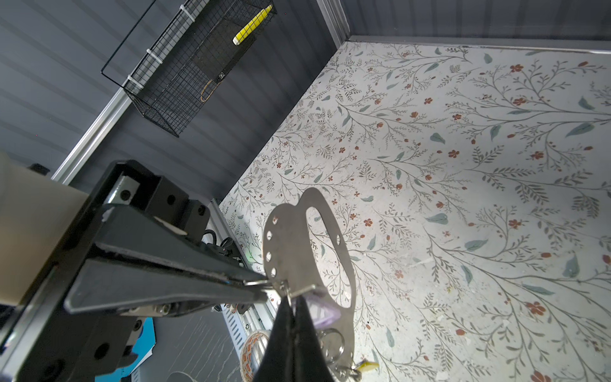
- the spot at (x=179, y=369) depth value: 55.2 cm.
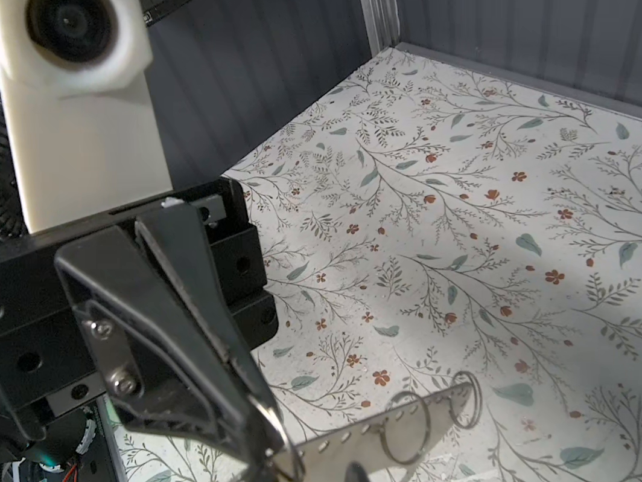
- the spot at (x=56, y=75) depth value: 11.2 cm.
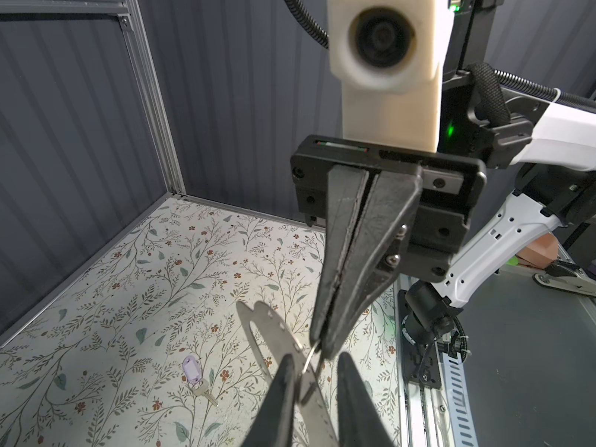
- the spot at (x=47, y=329) depth value: 50.5 cm.
